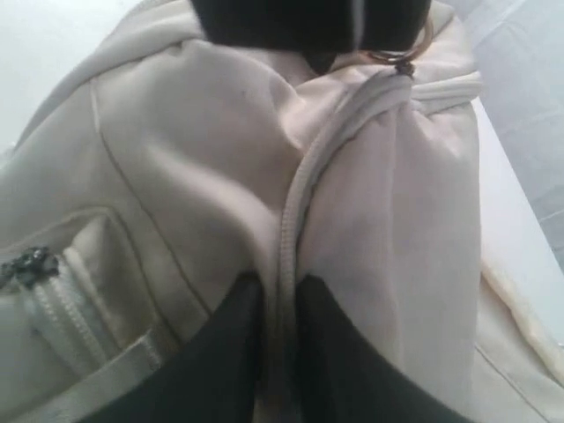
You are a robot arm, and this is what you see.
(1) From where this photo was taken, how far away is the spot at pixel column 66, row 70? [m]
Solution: 0.315
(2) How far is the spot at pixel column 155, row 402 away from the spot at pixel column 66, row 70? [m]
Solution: 0.312
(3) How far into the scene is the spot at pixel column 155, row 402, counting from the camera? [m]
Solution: 0.061
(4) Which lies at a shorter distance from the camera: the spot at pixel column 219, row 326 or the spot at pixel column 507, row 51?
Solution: spot at pixel column 219, row 326
